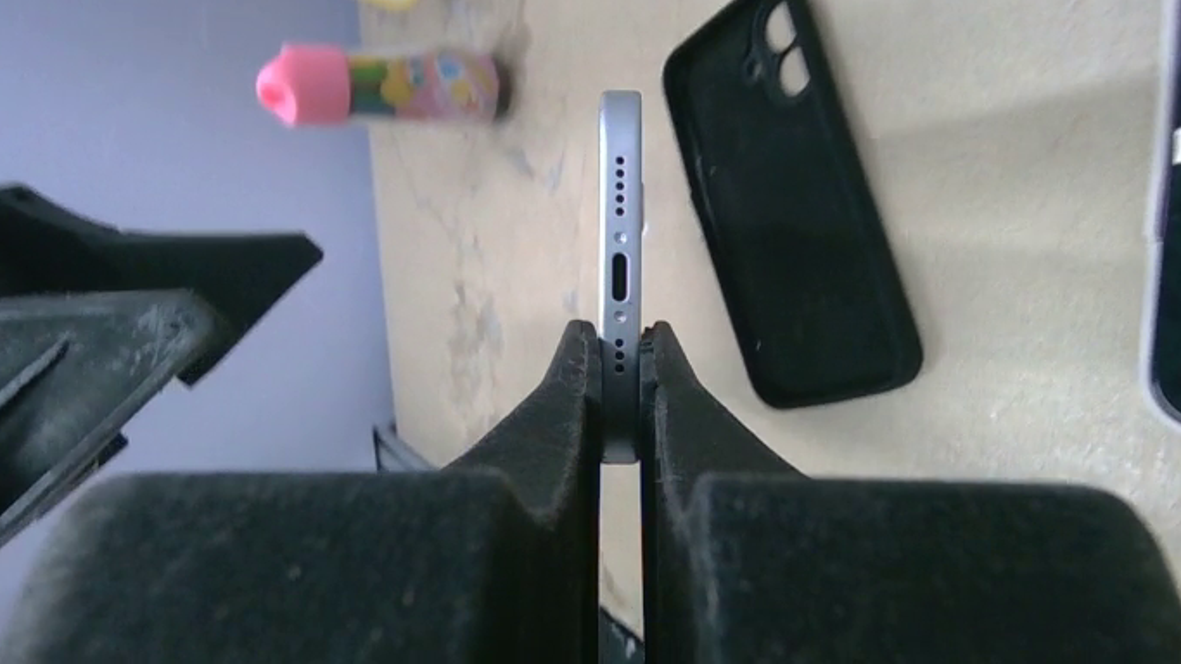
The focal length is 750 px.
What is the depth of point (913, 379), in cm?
24.4
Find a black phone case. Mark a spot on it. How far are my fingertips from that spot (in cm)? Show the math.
Where the fingertips would meet: at (623, 338), depth ≈ 15.0 cm
Black phone case: at (772, 163), depth ≈ 28.3 cm
Forward = object depth - fingertip depth = 28.3 - 15.0 = 13.3 cm
Right of the fingertips ≈ 5.4 cm
Down from the fingertips ≈ -5.2 cm
Total distance = √(forward² + right² + down²) = √(13.3² + 5.4² + (-5.2)²) = 15.3 cm
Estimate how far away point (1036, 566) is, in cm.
3.2
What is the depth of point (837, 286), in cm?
26.6
